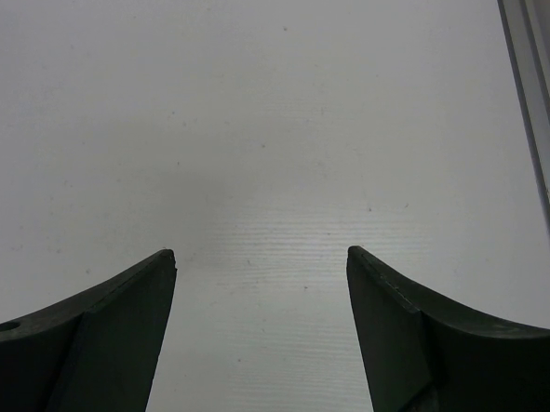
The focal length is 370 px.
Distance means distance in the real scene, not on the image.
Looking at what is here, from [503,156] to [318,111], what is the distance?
20.2cm

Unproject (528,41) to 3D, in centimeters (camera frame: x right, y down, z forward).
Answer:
(31.1, -20.2, 44.9)

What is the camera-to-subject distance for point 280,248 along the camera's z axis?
1.132 ft

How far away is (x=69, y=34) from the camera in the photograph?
1.355ft

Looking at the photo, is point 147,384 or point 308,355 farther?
point 308,355

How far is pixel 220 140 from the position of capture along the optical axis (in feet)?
1.241

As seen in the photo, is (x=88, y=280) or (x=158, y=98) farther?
(x=158, y=98)

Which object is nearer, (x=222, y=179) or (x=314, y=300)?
(x=314, y=300)

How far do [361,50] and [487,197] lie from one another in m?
0.213

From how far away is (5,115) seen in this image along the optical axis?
1.237 ft

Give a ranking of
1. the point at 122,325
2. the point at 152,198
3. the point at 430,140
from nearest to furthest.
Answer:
the point at 122,325
the point at 152,198
the point at 430,140

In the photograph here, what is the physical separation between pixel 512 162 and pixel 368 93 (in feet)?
0.550

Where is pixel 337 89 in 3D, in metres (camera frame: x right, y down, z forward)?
(0.069, -0.128, 0.404)

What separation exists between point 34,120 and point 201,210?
0.665 feet

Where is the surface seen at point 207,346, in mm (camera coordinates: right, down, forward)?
(-58, 121, 315)

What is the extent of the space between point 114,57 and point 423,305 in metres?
0.429

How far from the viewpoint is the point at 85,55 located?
405 millimetres

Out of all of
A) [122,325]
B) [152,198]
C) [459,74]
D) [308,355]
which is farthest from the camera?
[459,74]

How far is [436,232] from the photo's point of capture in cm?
35.7

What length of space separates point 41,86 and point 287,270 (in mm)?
326

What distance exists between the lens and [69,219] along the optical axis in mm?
345

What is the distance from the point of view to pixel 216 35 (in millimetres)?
421

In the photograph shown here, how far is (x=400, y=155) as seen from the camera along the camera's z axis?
0.382m
